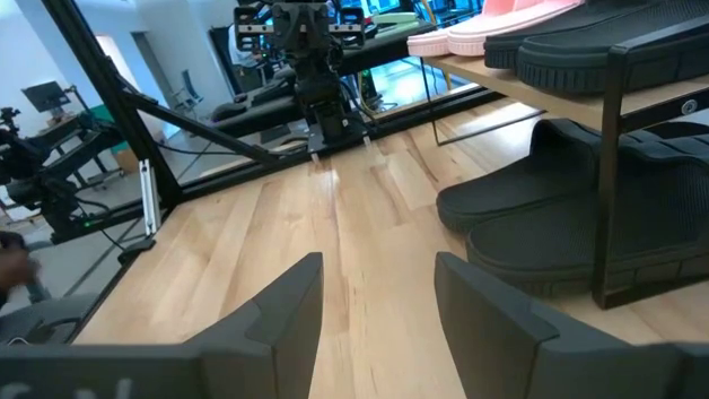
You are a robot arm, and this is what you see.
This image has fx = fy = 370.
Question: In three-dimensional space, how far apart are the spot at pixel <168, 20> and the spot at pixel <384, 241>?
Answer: Around 4.850 meters, point to point.

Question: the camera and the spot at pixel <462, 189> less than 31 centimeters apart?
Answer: no

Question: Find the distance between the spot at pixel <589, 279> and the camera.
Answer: Looks like 0.262 meters.

